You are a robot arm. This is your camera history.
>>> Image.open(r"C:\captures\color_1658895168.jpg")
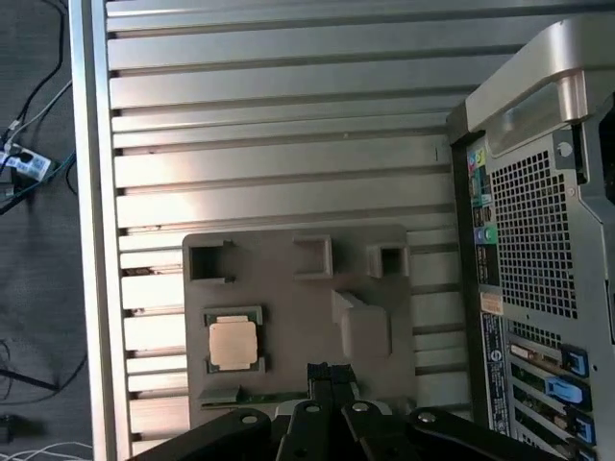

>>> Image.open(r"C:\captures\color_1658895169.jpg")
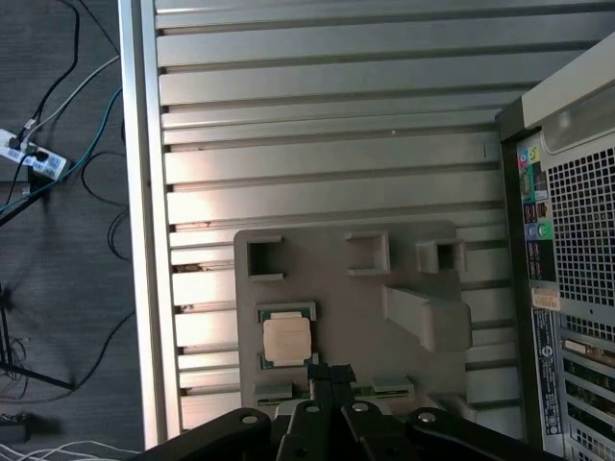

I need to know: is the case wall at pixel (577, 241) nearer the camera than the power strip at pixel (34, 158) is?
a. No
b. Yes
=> b. Yes
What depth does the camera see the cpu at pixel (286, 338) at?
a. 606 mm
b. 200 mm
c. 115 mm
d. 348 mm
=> d. 348 mm
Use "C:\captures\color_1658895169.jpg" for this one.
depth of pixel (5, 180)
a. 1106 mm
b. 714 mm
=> a. 1106 mm
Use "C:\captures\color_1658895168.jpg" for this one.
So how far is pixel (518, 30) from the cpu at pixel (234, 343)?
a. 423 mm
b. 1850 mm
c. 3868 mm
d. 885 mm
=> a. 423 mm
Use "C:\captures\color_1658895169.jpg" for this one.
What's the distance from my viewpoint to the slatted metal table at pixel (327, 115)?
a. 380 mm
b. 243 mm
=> a. 380 mm
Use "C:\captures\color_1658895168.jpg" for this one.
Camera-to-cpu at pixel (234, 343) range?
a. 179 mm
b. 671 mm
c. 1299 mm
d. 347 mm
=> d. 347 mm
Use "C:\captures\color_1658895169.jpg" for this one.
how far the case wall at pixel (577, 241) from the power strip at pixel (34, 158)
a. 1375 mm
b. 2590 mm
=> a. 1375 mm
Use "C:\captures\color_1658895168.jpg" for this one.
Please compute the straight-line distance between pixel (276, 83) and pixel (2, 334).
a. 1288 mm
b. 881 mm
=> a. 1288 mm
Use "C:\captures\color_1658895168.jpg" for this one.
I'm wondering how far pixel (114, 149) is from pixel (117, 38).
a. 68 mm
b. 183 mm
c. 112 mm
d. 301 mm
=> c. 112 mm
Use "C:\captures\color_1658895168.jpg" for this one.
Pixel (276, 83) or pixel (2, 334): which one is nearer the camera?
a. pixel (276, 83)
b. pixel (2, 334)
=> a. pixel (276, 83)
